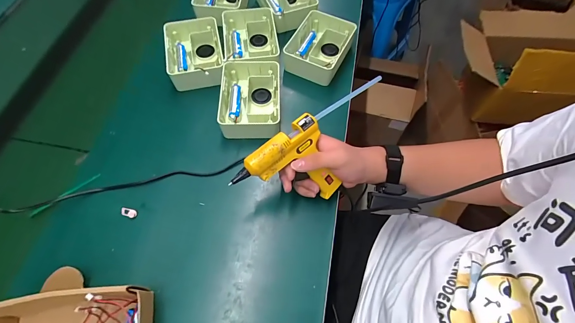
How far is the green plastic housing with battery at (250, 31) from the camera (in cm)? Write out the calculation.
Edges: (223, 35), (277, 35)
Physical size ≈ 11.2 cm
Size in pixels = 277 - 223 = 54 px
Focal length ≈ 280 px
Distance from the camera = focal length · physical size / size in pixels = 280 · 11.2 / 54 = 58.1 cm
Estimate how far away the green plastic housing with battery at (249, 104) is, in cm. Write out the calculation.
Edges: (249, 61), (249, 139)
Physical size ≈ 14.4 cm
Size in pixels = 139 - 61 = 78 px
Distance from the camera = focal length · physical size / size in pixels = 280 · 14.4 / 78 = 51.7 cm
